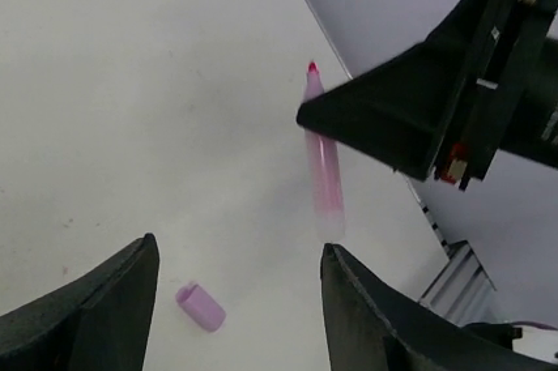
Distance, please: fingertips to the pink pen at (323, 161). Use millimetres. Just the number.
151
